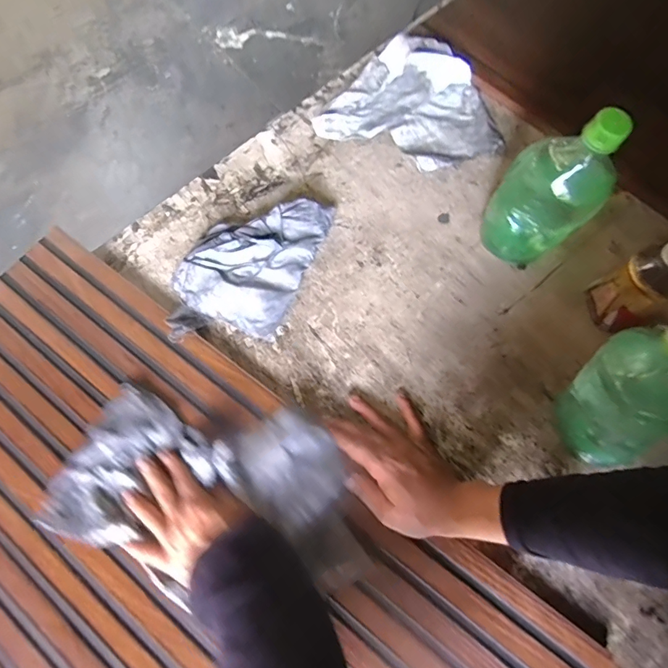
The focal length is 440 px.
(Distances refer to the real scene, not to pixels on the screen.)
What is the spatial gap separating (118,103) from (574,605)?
2186 millimetres

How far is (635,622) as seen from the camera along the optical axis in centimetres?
40.6

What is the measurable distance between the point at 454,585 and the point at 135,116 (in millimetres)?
2044

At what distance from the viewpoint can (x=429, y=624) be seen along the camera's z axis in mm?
399

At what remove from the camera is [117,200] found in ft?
5.414

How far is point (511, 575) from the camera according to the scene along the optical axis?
412 millimetres

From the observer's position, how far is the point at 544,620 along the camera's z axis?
1.300 ft

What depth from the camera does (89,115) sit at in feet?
6.008

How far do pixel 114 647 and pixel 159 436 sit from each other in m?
0.193

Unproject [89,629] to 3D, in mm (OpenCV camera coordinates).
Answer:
(-231, 279, 412)

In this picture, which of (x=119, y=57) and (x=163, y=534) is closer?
(x=163, y=534)

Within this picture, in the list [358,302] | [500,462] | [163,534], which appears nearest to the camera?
[163,534]

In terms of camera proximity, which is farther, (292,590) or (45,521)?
(45,521)

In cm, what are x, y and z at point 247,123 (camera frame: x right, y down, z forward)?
(-36.3, -88.7, 183.9)

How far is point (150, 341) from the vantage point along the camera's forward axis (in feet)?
1.661

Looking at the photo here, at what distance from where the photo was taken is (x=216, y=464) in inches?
16.87

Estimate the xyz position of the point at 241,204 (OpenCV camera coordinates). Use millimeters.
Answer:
(-126, -176, 591)

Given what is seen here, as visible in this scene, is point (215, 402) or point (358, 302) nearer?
point (215, 402)

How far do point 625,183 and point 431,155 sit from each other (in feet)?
0.829

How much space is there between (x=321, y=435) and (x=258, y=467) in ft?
0.229

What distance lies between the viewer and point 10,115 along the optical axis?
6.150 feet

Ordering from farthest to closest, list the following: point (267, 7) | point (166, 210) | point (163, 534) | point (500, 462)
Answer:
point (267, 7), point (166, 210), point (500, 462), point (163, 534)

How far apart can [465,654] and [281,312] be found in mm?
383
